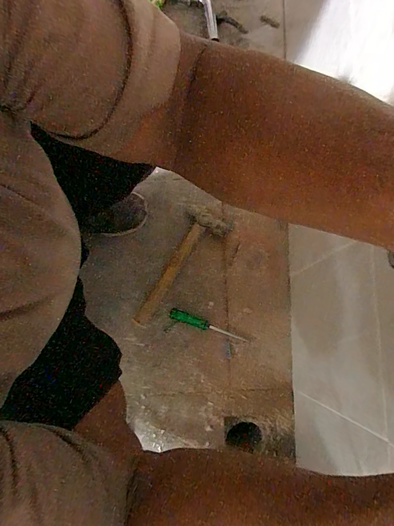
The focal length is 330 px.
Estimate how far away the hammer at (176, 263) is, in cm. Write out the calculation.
Edges: (223, 217), (133, 319)
Actual span across the line of sight: about 32.1 cm
Span in pixels = sqrt((223 - 133)^2 + (319 - 217)^2) = 136 px
Distance = focal length * actual span / span in pixels = 330 * 32.1 / 136 = 77.9 cm
